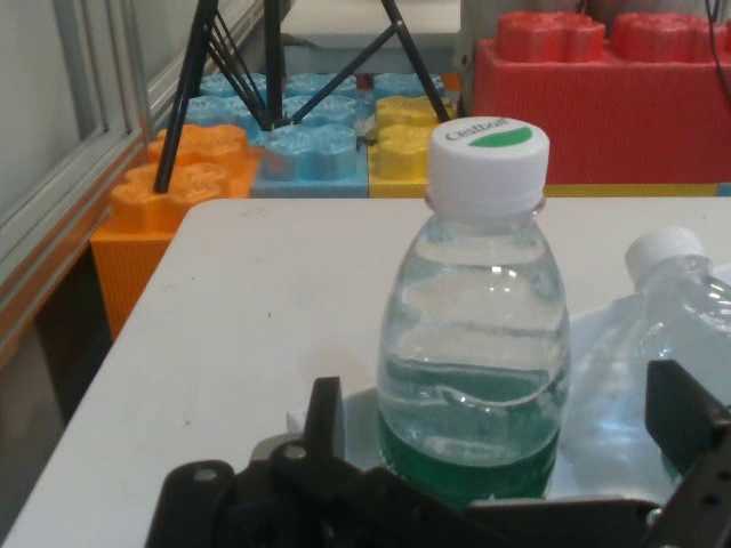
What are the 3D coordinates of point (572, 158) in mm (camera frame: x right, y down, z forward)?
(254, -141, 856)

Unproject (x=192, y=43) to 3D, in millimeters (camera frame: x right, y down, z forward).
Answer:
(-193, -254, 772)

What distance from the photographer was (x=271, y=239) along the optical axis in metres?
0.533

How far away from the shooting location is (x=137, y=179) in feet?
2.533

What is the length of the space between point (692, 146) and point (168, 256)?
2.140 ft

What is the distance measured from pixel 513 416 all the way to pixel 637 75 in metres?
0.723

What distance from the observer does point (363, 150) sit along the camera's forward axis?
0.975 metres

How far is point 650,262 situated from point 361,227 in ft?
0.923

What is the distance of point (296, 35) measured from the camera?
1.262 m

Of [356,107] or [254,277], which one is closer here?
[254,277]

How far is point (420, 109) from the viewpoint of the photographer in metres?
1.022

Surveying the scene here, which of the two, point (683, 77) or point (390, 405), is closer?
point (390, 405)

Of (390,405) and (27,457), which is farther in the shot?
(27,457)

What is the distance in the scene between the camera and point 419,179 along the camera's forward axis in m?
0.880

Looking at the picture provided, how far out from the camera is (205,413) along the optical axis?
360mm

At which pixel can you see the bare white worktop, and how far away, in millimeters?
(240, 296), 461 millimeters

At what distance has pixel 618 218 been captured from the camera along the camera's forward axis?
0.565 metres

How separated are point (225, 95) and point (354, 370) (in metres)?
0.808
